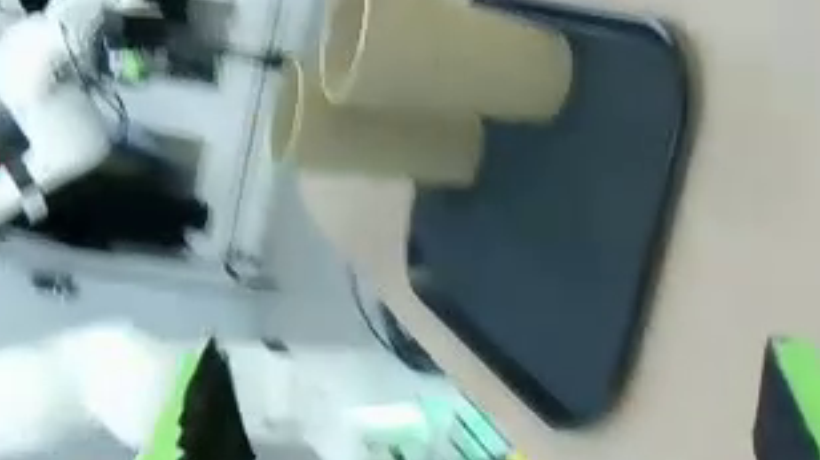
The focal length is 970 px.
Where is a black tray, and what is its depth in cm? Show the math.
Position in the image: (531, 259)
Edges: (501, 372), (593, 11)
Apparent size = √((593 - 501)² + (372 - 11)²) = 373 px
Physical size ≈ 26.0 cm
Depth = focal length · physical size / apparent size = 970 · 26.0 / 373 = 67.6 cm
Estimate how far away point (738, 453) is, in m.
0.46
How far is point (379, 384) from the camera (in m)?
1.07
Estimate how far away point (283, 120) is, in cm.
75.5
